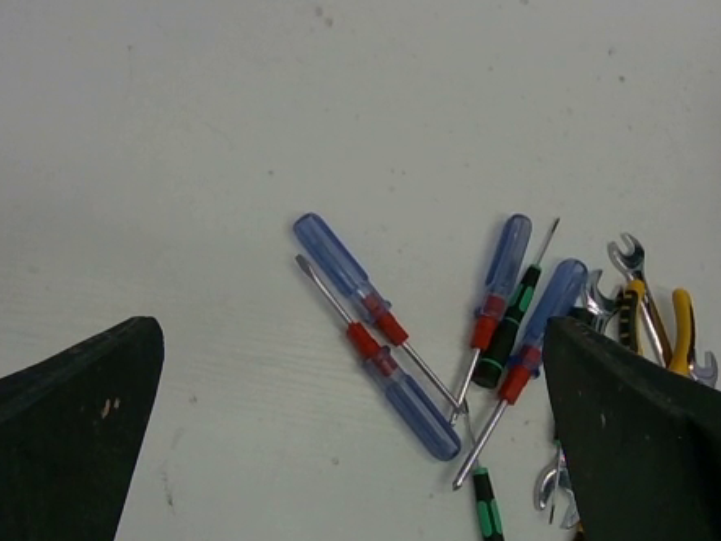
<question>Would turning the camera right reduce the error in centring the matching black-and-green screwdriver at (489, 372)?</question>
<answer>yes</answer>
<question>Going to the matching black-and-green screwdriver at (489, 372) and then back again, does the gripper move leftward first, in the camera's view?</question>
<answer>no</answer>
